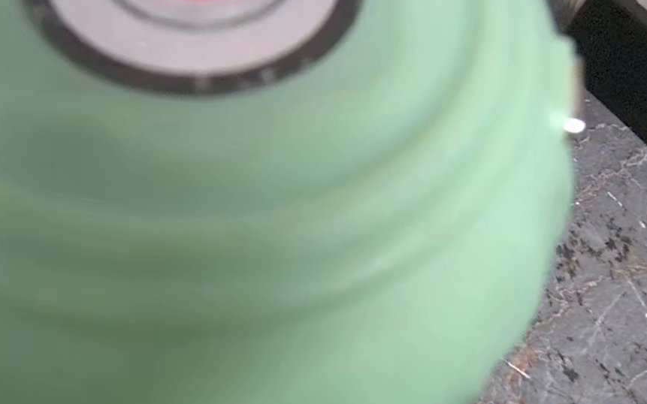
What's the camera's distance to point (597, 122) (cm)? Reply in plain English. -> I'd estimate 20.2 centimeters.
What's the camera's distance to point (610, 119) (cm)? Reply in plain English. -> I'd estimate 20.3 centimeters.
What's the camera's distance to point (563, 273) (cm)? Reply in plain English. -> I'd estimate 16.7 centimeters.
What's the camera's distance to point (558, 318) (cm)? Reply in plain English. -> I'd estimate 15.8 centimeters.
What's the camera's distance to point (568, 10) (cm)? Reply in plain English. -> I'd estimate 22.8 centimeters.
